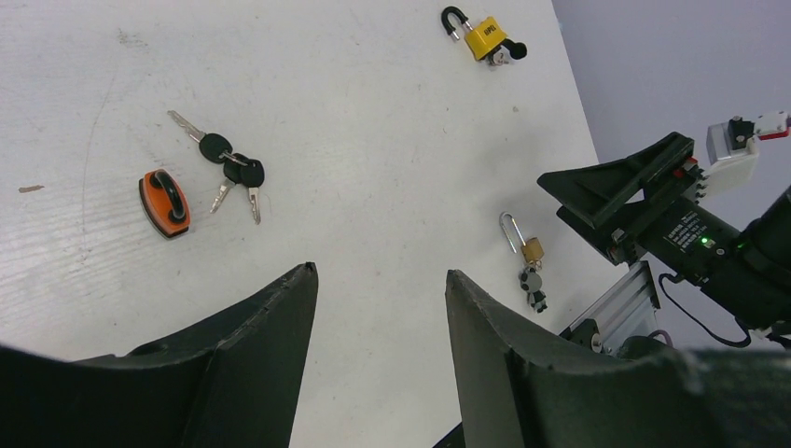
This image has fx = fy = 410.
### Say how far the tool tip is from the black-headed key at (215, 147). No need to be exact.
24 centimeters

